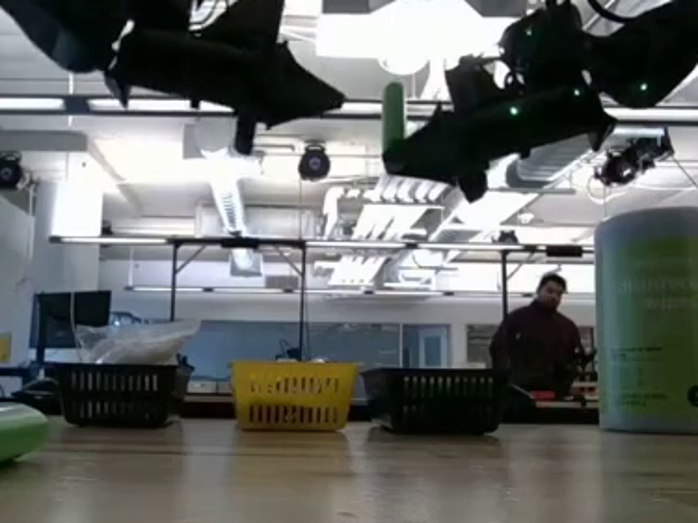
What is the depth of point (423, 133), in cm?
63.4
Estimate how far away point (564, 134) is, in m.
0.607
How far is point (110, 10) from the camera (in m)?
0.520
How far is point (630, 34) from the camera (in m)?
0.542
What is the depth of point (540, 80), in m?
0.622
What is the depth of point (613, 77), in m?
0.549
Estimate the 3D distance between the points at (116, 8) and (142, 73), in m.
0.056
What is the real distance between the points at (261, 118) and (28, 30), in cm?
22.3
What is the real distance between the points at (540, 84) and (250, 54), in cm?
31.7
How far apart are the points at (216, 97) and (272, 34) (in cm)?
10.1
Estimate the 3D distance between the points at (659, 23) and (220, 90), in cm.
38.8
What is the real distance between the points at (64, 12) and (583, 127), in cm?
49.4
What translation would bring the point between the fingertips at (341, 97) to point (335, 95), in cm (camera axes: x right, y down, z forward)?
-0.6, 0.1, -0.8
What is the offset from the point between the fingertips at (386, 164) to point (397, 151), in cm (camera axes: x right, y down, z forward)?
0.8, -0.9, -1.9
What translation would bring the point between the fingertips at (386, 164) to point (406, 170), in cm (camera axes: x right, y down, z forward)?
2.3, 0.6, 0.1
